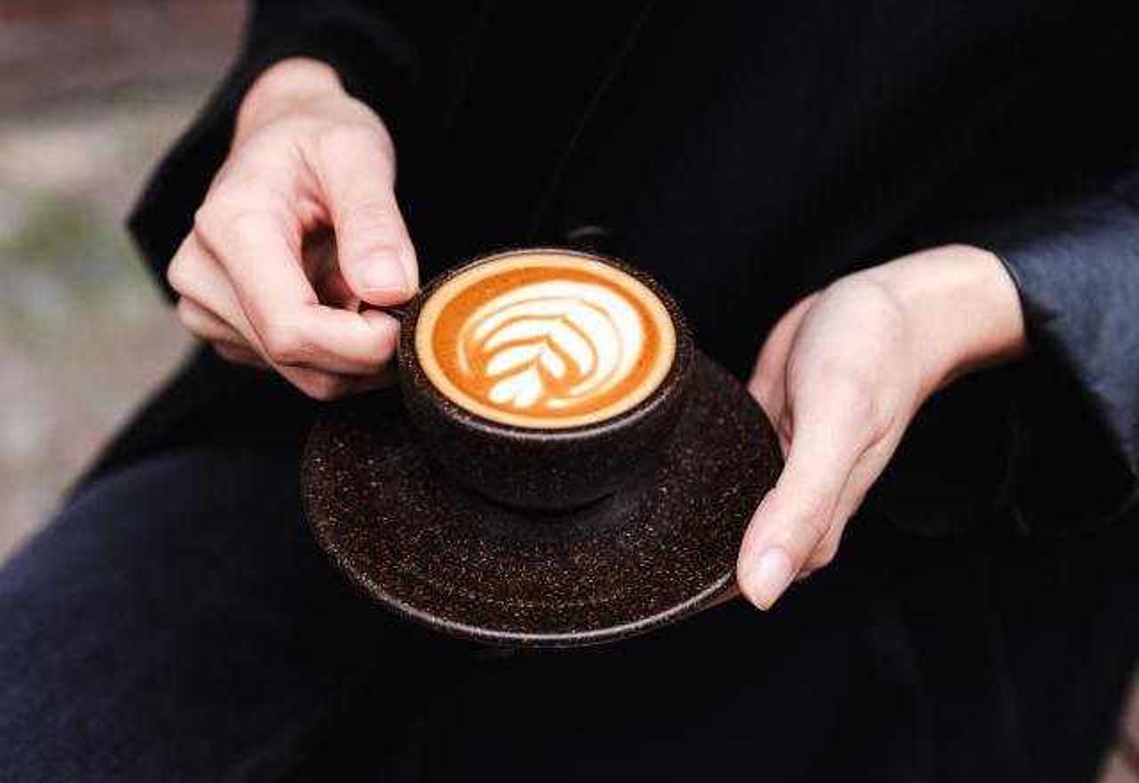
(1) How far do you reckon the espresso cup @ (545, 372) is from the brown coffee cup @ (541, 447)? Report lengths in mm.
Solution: 42
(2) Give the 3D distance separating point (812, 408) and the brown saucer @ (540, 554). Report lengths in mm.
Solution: 91
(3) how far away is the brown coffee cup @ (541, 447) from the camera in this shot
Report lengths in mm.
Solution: 449
